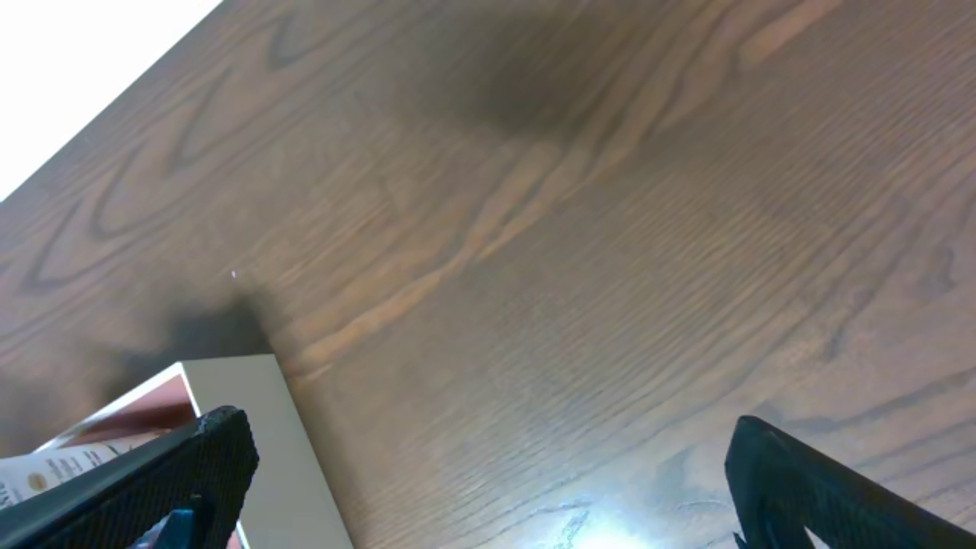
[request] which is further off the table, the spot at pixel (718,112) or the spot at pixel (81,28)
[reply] the spot at pixel (81,28)
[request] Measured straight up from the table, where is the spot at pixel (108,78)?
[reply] 1.8 centimetres
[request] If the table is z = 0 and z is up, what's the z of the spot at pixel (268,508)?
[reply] 6.7 centimetres
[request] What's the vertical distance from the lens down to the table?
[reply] 34.9 centimetres
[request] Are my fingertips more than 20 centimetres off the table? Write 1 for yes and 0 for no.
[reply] 1
